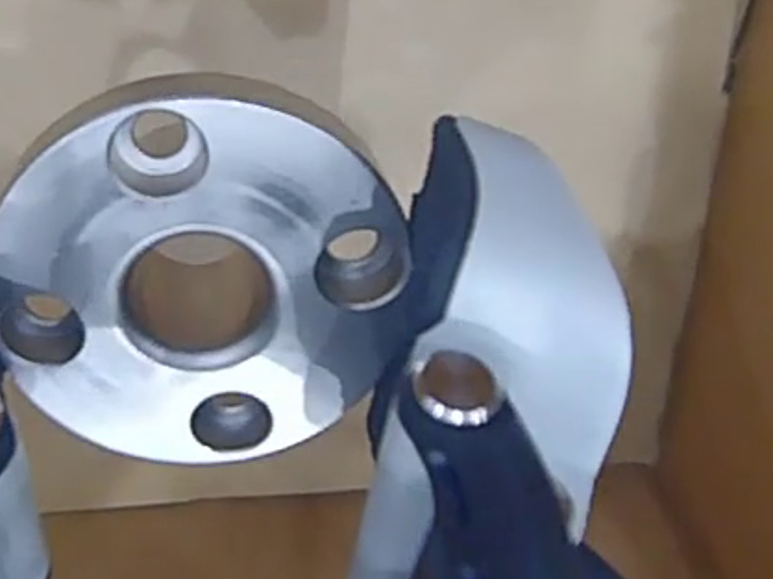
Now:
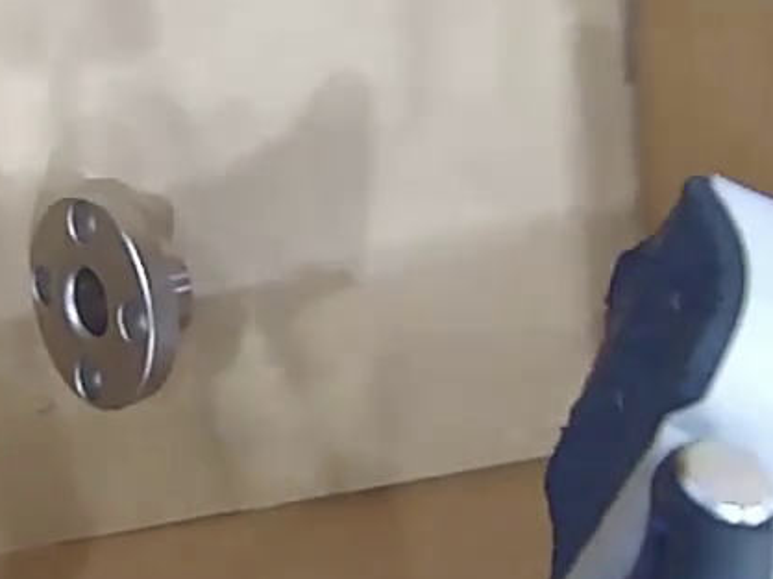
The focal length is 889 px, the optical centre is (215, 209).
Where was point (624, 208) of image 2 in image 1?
[686, 237]
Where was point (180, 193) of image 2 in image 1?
hidden
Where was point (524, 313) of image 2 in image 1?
hidden
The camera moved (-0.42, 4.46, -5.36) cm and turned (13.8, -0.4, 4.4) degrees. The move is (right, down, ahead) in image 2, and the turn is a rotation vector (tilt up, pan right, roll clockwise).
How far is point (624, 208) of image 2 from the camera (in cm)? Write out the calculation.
Match in image 1: (686, 237)
Lens distortion: too large to triangulate
Depth ≈ 24.5 cm
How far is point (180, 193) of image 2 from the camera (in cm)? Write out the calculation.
Match in image 1: hidden, so can't triangulate
Depth ≈ 24.2 cm
